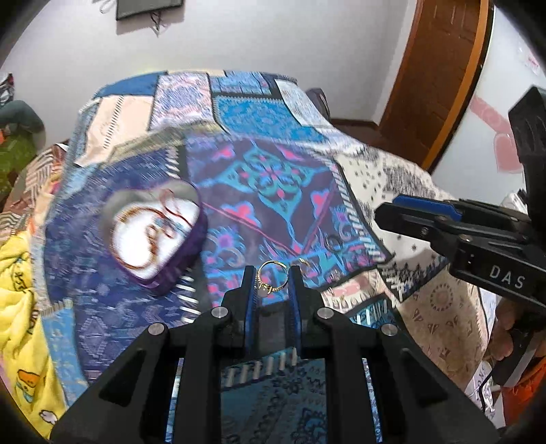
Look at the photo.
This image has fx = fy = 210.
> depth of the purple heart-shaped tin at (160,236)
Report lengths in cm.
15.4 cm
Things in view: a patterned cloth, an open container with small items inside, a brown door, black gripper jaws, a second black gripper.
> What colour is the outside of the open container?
Purple
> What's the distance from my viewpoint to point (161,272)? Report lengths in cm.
13.1 cm
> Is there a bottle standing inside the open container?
No, there is no bottle.
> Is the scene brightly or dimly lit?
Brightly
